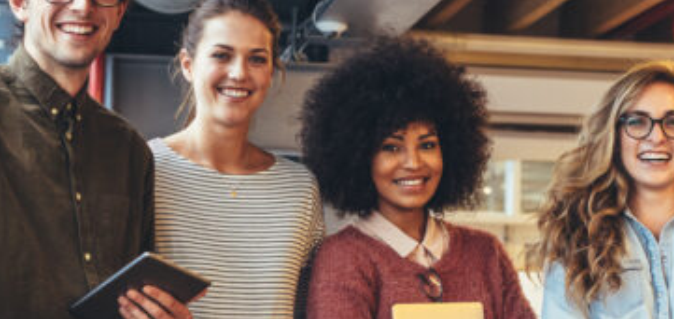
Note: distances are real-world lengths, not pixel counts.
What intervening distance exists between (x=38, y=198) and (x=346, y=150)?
0.91 metres

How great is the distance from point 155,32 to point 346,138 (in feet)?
16.1

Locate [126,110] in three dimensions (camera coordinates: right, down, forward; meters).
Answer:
(-1.36, -0.31, 7.76)

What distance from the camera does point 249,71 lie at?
2.44 metres

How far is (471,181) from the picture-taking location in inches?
109

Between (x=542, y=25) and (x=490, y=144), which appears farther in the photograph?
(x=542, y=25)

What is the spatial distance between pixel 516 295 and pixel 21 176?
3.50 feet

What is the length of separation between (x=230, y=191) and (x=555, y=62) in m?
5.34

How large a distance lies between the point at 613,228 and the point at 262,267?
71 cm

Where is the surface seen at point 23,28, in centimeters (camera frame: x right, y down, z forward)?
(-58, -24, 225)

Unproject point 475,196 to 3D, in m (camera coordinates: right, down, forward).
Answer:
(0.33, 0.09, 2.82)

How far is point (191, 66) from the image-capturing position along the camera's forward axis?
8.33ft

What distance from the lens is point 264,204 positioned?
7.99ft

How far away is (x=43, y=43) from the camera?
2.02 meters

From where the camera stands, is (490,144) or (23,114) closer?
(23,114)

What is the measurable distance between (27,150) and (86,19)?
243 mm

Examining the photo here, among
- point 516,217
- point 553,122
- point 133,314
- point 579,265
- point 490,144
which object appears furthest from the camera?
point 516,217

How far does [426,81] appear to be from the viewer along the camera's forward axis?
2704 millimetres

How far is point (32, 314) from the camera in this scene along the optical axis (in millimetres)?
1889

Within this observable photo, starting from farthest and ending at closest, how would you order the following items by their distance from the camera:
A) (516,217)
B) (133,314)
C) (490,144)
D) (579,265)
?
(516,217) > (490,144) > (579,265) > (133,314)

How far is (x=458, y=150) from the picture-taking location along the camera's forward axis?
274 cm

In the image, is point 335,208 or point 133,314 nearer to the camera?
point 133,314

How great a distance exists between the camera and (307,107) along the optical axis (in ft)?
9.34
